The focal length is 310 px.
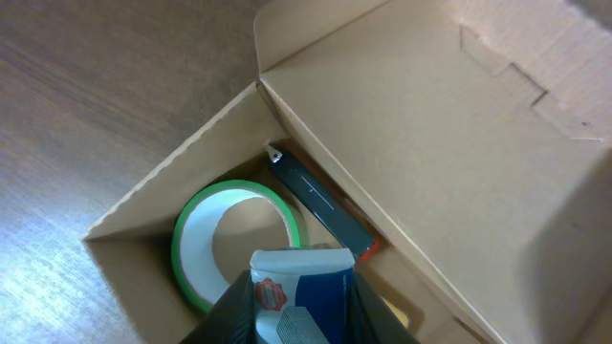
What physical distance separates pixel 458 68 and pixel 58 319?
372 mm

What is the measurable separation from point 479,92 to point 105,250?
23.5 centimetres

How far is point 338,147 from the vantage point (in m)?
0.160

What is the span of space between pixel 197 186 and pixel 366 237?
0.390ft

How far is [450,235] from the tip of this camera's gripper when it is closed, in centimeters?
8.8

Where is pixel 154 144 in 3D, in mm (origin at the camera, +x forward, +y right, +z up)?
(287, -138, 24)

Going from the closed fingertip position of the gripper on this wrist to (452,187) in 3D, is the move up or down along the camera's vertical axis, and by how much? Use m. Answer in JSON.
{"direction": "up", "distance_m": 0.026}

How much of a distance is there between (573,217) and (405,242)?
0.084 meters

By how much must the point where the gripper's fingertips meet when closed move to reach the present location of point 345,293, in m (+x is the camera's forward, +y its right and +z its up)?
(-0.012, 0.012, 0.002)

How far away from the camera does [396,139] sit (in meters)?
0.162

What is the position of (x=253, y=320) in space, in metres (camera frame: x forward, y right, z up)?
(0.082, -0.013, -0.040)

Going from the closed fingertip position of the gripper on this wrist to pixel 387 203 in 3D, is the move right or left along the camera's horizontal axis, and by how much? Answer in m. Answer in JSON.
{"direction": "right", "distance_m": 0.041}

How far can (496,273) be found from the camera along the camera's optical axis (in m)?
0.141

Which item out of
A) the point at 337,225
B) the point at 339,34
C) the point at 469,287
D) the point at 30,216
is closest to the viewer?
the point at 469,287

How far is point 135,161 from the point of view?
286mm

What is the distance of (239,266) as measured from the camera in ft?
0.820

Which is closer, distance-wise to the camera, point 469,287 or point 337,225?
point 469,287

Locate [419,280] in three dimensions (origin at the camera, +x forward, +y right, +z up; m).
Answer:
(0.228, 0.086, -0.081)

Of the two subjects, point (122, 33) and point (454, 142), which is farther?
point (122, 33)

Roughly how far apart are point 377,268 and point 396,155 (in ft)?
0.366

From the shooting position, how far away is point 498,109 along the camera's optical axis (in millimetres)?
176

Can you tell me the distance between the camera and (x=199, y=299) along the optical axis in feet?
0.661

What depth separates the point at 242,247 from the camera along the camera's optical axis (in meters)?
0.253

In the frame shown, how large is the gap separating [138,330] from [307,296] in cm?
12.3

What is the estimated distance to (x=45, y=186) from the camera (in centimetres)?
29.6

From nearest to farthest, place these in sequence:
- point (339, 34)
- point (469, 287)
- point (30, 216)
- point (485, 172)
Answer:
point (469, 287)
point (485, 172)
point (339, 34)
point (30, 216)

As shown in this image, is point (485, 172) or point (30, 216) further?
point (30, 216)
